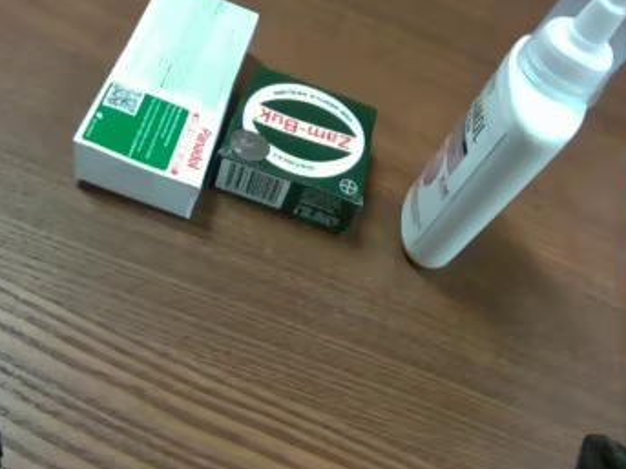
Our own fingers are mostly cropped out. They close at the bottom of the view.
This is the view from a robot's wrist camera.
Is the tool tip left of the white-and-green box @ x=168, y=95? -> No
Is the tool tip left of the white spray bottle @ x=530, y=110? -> Yes
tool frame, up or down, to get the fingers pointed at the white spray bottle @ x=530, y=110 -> Up
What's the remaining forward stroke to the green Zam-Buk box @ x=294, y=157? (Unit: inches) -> 6.9 in
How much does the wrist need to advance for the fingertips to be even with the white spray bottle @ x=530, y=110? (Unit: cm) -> 13.1 cm
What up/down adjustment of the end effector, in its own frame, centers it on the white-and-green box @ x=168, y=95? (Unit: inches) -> Up 0.9 in
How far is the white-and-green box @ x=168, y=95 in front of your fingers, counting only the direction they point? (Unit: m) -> 0.181 m
